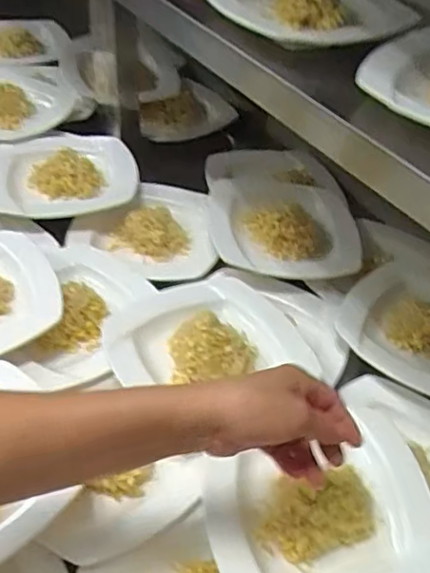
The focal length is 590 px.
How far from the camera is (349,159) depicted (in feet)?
2.269

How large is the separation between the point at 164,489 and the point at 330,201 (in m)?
0.448

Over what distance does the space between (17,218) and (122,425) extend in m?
0.475

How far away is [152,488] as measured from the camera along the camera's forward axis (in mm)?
548

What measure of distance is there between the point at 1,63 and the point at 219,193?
1.746ft

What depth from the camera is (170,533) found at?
1.654 feet

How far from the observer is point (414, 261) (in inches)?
29.67

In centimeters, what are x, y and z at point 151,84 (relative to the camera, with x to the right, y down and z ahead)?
(-11.0, -35.4, 107.2)

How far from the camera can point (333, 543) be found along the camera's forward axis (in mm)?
475

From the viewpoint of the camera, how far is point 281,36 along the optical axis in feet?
1.888

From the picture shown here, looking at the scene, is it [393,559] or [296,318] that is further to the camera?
[296,318]

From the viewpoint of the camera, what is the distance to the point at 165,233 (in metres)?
0.794

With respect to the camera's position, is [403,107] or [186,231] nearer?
[403,107]

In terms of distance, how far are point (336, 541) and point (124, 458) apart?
0.212 m

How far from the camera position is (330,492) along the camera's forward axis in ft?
1.585

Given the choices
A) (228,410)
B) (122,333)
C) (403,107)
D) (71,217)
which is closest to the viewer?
(228,410)

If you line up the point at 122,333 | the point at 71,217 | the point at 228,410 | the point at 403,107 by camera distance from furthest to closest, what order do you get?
the point at 71,217 → the point at 122,333 → the point at 403,107 → the point at 228,410

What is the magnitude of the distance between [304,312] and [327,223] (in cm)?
14.1

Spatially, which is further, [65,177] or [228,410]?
[65,177]

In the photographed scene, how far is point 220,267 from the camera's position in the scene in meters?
0.754

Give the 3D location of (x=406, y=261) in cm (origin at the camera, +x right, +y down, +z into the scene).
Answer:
(24.8, -3.2, 75.0)

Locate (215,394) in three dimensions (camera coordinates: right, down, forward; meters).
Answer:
(0.000, 0.070, 0.374)

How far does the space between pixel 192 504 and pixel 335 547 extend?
5.24 inches
